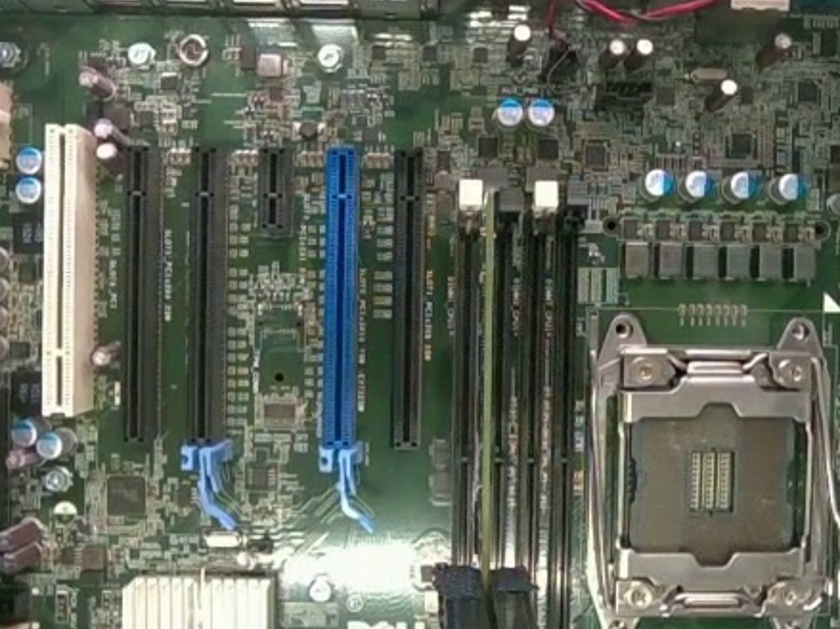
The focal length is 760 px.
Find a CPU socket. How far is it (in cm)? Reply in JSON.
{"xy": [712, 498], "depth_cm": 23.5}
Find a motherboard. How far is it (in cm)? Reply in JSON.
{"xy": [607, 310], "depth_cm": 23.6}
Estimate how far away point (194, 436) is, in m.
0.227
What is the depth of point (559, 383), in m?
0.234
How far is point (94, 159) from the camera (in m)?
0.229
